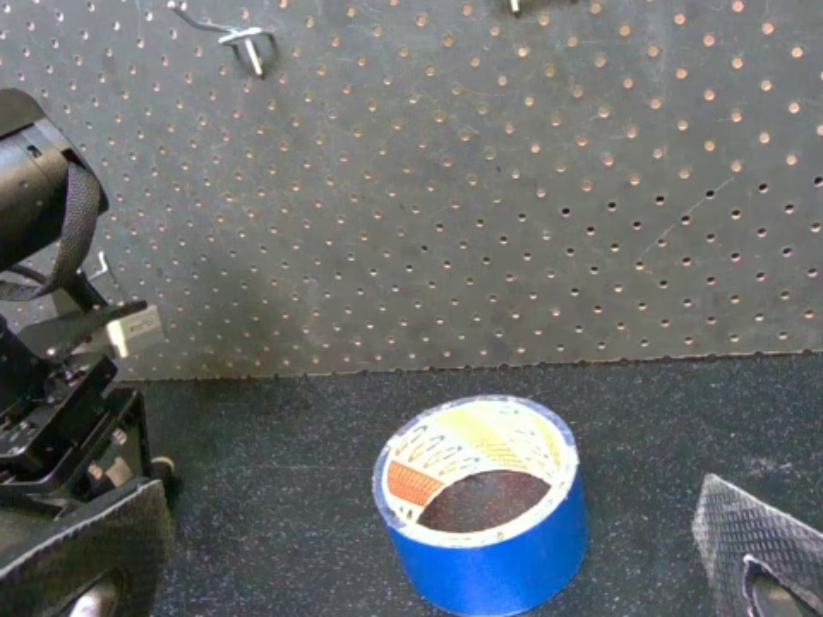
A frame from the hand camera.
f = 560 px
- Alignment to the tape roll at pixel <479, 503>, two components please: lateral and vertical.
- Right 0.8 in and down 5.9 in
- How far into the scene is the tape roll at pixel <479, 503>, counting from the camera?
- 11.4 in
